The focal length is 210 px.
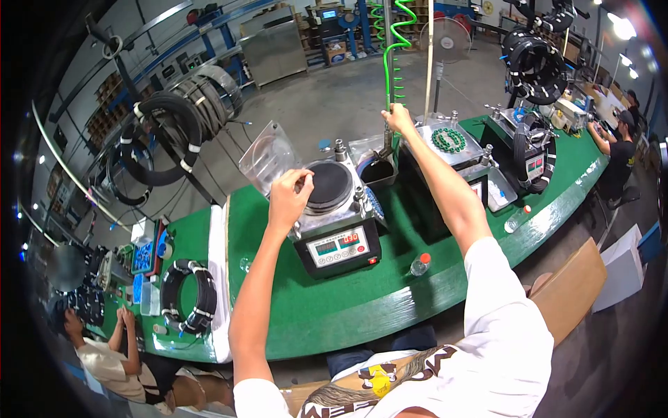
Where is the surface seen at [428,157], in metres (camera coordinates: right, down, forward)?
(0.164, -0.077, 0.411)

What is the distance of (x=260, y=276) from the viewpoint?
351 millimetres

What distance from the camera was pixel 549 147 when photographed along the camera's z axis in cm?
55.2

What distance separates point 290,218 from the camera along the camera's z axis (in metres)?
0.414

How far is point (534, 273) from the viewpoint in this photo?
1.052 m

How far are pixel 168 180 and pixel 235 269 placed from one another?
468 millimetres

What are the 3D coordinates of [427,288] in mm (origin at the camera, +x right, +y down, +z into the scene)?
(240, 283, 571)

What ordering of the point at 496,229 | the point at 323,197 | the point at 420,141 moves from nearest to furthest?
the point at 420,141, the point at 323,197, the point at 496,229

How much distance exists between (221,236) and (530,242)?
126.7cm

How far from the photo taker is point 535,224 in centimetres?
61.9

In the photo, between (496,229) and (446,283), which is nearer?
(446,283)

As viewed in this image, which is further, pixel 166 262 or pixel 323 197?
pixel 166 262

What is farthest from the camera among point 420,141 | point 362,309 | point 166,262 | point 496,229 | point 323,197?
point 166,262

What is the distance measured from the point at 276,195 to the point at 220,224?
0.647 metres

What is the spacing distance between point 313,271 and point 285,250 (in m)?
0.187

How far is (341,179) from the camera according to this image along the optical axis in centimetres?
53.5

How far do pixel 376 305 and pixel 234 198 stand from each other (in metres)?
0.775

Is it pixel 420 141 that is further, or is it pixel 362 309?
pixel 362 309

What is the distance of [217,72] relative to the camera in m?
0.621

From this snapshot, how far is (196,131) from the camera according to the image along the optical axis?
1.927 feet

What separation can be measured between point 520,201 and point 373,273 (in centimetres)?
66.9

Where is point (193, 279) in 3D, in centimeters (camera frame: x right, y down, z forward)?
(-67.6, 36.8, 70.2)

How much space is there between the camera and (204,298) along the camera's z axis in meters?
0.585
